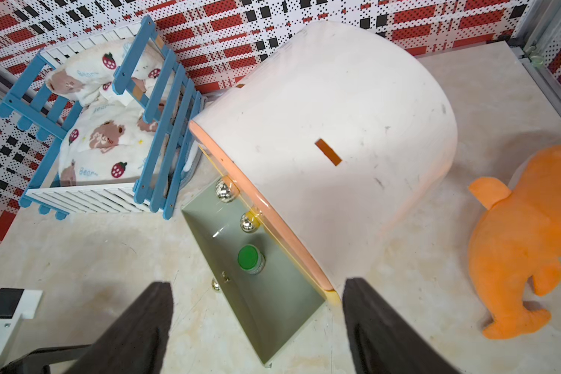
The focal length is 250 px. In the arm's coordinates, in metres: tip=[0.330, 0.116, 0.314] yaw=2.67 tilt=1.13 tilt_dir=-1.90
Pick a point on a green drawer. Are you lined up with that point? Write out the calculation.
Green drawer: at (281, 309)
Spot straight below the gripper: (325, 343)
Gap right in the image ≈ -0.054 m
Gap up in the image ≈ 0.038 m
Image right, in the arm's axes = (cos(yaw), sin(yaw)) = (cos(2.67), sin(2.67)) = (-0.891, 0.454)
Image up, in the arm's axes = (-sin(yaw), cos(yaw)) = (-0.454, -0.891)
Move = gap right * image right + gap up * image up = -0.054 * (-0.891, 0.454) + 0.038 * (-0.454, -0.891) = (0.031, -0.058) m
New position = tip + move = (0.330, 0.116) + (0.031, -0.058) = (0.361, 0.058) m
Distance to move = sqrt(0.031^2 + (-0.058)^2) = 0.066 m
Lined up (within 0.02 m)? 0.066 >= 0.02, so no
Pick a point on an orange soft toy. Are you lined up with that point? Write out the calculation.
Orange soft toy: at (554, 227)
Spot straight below the gripper: (325, 343)
Gap right in the image ≈ 0.251 m
Gap up in the image ≈ 0.087 m
Image right, in the arm's axes = (cos(yaw), sin(yaw)) = (cos(2.67), sin(2.67)) = (-0.891, 0.454)
Image up, in the arm's axes = (-sin(yaw), cos(yaw)) = (-0.454, -0.891)
Move = gap right * image right + gap up * image up = 0.251 * (-0.891, 0.454) + 0.087 * (-0.454, -0.891) = (-0.263, 0.036) m
New position = tip + move = (0.330, 0.116) + (-0.263, 0.036) = (0.067, 0.152) m
Distance to move = sqrt((-0.263)^2 + 0.036^2) = 0.265 m
Lined up (within 0.02 m)? 0.265 >= 0.02, so no
